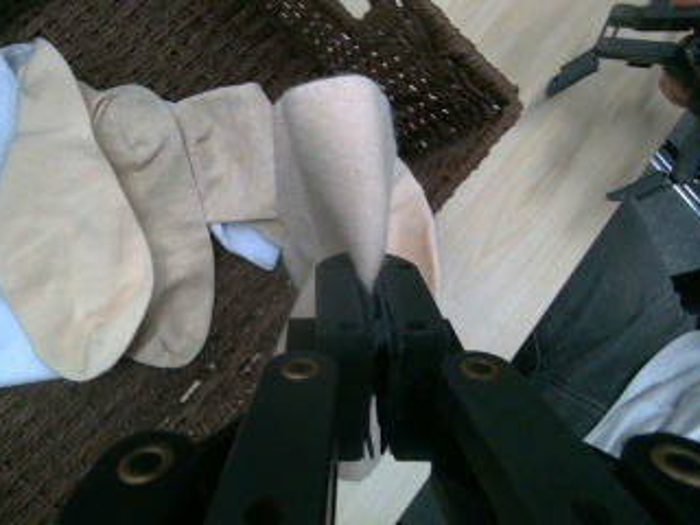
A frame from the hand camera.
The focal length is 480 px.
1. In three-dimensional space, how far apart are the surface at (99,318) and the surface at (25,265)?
4.7 centimeters
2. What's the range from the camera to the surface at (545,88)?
40.6 centimeters
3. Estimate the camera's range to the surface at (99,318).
25.2 centimeters
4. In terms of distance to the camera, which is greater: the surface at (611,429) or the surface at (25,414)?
The surface at (611,429)
